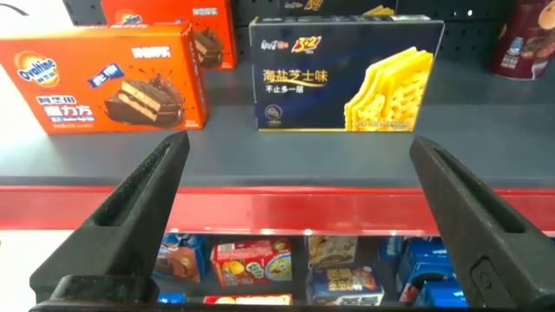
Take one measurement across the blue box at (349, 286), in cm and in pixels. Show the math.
Real span: about 11.1 cm
Edge pixels: (307, 286), (381, 286)
Span in pixels = 381 - 307 = 74 px
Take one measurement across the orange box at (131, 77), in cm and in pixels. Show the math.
Real span: about 17.6 cm
Edge pixels: (13, 82), (201, 75)
Span in pixels = sqrt((201 - 13)^2 + (82 - 75)^2) = 188 px
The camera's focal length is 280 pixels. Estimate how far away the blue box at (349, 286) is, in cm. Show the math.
Distance = focal length * real span / span in pixels = 280 * 11.1 / 74 = 42.0 cm
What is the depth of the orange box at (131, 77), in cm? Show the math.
Distance = focal length * real span / span in pixels = 280 * 17.6 / 188 = 26.2 cm
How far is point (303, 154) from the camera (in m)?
0.26
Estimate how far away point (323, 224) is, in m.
0.24
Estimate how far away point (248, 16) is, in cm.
42.5
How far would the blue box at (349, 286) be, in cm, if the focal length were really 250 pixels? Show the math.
Distance = focal length * real span / span in pixels = 250 * 11.1 / 74 = 37.5 cm
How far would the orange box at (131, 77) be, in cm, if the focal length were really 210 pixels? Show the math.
Distance = focal length * real span / span in pixels = 210 * 17.6 / 188 = 19.7 cm
